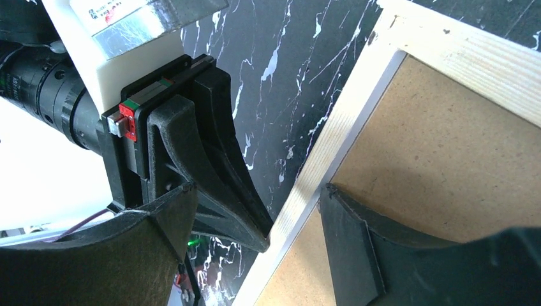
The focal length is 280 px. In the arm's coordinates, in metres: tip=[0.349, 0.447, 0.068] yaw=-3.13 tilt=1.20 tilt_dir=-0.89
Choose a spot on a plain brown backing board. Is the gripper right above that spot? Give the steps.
Plain brown backing board: at (440, 168)
Going straight down, the gripper lands at: (296, 184)
Error right in the picture ≈ 0.075 m
Error up in the picture ≈ 0.015 m
Picture right, in the arm's axes = (cos(yaw), sin(yaw)) = (cos(-3.13), sin(-3.13)) = (-1.000, -0.012)
Picture up, in the arm's axes = (-sin(yaw), cos(yaw)) = (0.012, -1.000)
Move = error right × picture right + error up × picture up = 0.075 × (-1.000, -0.012) + 0.015 × (0.012, -1.000) = (-0.075, -0.016) m
Target = tip + move = (0.349, 0.447) + (-0.075, -0.016) = (0.274, 0.431) m
Length of the move = √((-0.075)² + (-0.016)²) = 0.077 m
Lined up (within 0.02 m)? 0.077 ≥ 0.02, so no
